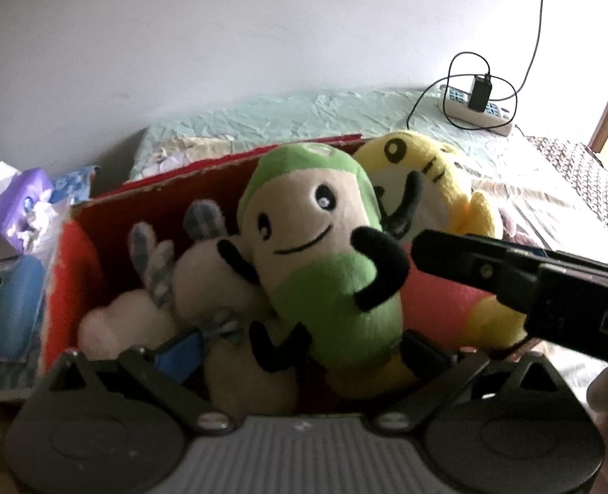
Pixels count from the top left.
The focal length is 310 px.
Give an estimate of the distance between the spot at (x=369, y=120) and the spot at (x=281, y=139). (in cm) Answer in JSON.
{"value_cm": 16.8}
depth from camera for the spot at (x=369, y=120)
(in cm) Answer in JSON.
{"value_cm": 50.6}
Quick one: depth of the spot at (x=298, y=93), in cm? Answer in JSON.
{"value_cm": 56.5}
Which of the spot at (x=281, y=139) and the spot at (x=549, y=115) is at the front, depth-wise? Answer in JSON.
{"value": "spot at (x=281, y=139)"}
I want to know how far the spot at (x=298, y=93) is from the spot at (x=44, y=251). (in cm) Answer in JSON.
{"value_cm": 53.4}
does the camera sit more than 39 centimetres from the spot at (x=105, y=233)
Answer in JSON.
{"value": false}
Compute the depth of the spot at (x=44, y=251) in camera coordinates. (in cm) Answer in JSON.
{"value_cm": 32.7}
